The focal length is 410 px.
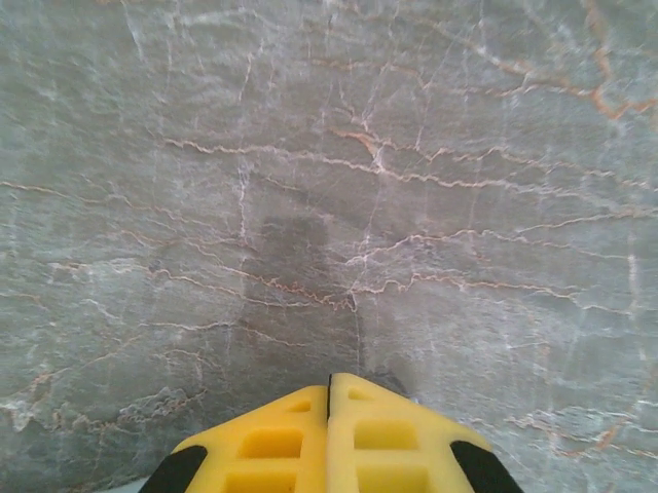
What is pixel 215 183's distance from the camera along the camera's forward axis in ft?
0.423

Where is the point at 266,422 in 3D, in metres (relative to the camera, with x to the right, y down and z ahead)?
(-0.010, 0.031, 0.072)

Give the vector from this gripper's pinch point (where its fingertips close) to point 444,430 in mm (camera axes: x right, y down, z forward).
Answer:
(19, -4, -27)

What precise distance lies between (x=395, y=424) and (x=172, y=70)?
0.121m

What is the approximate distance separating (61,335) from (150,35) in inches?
3.86

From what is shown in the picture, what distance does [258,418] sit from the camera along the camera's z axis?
0.241ft

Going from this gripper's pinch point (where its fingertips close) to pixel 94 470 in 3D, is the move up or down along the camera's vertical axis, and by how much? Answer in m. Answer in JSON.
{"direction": "down", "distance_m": 0.035}

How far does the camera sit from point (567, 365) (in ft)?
0.464

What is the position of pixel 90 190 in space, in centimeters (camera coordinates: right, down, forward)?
(-7.2, -1.8, 12.5)

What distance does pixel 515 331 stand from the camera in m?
0.139

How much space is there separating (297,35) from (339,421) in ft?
0.387

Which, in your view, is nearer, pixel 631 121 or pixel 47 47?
pixel 47 47

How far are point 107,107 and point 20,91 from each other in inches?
1.02

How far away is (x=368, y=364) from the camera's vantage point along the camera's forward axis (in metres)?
0.134

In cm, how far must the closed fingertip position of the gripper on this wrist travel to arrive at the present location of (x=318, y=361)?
3.9

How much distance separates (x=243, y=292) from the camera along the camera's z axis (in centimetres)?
12.9

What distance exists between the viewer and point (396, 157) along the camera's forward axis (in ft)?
0.443

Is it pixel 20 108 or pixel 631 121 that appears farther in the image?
pixel 631 121

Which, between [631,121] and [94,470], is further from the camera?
[631,121]

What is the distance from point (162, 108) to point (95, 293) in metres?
0.062

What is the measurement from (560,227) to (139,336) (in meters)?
0.146

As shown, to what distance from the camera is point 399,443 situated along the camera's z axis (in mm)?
72

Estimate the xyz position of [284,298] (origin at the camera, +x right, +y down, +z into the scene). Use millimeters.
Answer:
(-13, 16, 131)

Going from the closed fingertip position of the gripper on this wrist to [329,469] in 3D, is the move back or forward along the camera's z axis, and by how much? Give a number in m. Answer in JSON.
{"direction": "back", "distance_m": 0.036}

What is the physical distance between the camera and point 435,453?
0.061 metres
